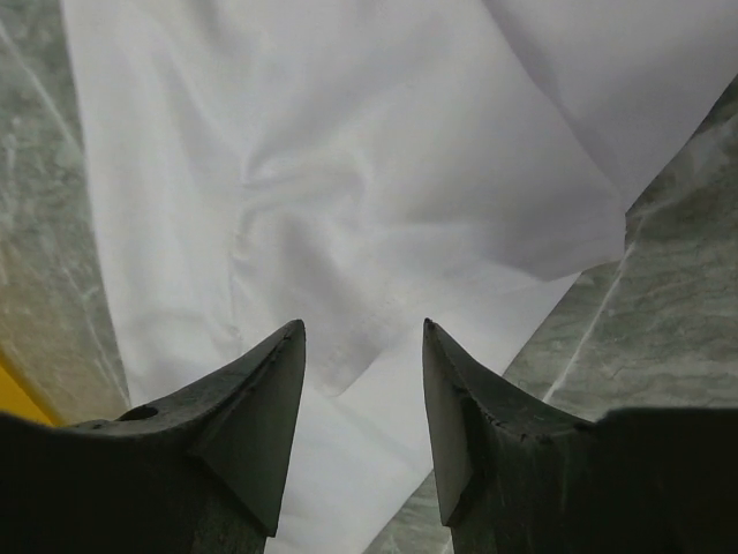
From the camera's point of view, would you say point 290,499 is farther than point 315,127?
Yes

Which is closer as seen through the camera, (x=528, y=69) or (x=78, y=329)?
(x=528, y=69)

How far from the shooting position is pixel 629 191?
14.3 cm

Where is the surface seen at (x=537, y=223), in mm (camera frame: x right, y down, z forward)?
(57, -18, 160)

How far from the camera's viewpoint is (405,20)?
5.47 inches

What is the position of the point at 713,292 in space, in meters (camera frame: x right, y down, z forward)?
(0.113, 0.006, 0.152)

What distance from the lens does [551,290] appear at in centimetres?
17.3

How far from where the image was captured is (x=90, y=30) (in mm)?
182

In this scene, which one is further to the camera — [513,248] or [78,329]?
[78,329]

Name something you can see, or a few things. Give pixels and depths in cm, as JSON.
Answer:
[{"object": "cloth", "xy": [346, 173], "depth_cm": 17.7}]

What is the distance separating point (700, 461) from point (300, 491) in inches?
14.47

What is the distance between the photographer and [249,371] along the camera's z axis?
0.099 m

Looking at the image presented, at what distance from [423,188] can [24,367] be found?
0.446 meters

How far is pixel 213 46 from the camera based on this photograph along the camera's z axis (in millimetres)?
167

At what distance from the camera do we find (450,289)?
0.191 m

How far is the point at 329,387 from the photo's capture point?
261 mm

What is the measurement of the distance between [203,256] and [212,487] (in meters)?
0.184

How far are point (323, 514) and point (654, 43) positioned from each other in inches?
14.59
